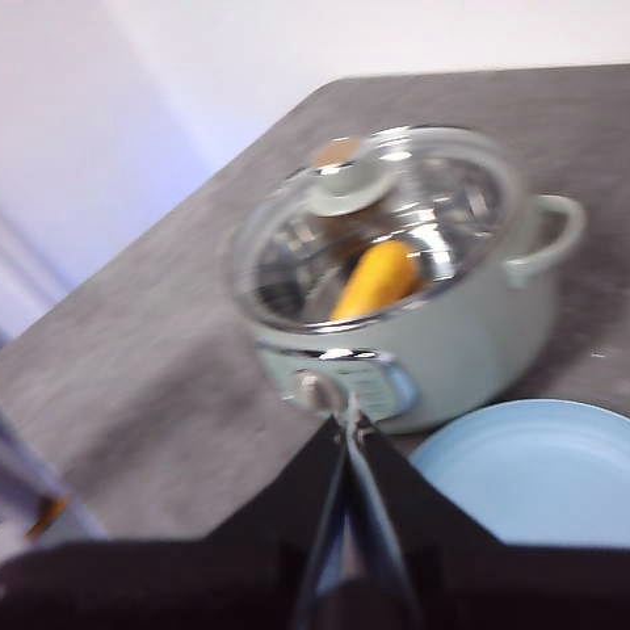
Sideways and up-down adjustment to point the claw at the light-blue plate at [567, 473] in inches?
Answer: 5.7 inches to the right and 6.6 inches down, then it's aligned.
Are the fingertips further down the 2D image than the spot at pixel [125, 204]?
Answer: Yes.
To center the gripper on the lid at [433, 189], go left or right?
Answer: I'd say right.
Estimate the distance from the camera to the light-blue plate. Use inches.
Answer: Somewhere near 15.4 inches.
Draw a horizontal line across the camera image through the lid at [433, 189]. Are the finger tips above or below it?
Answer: The finger tips appear below the lid at [433, 189] in the camera image.
